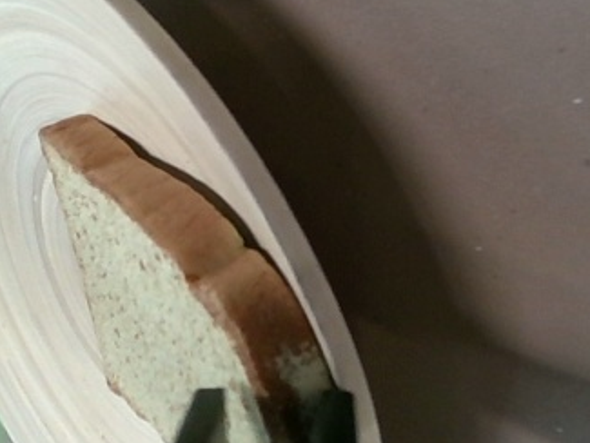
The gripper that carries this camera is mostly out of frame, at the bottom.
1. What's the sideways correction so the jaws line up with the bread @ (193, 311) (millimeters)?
Left by 19 mm.
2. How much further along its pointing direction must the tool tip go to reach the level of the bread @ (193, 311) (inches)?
0.2 in.
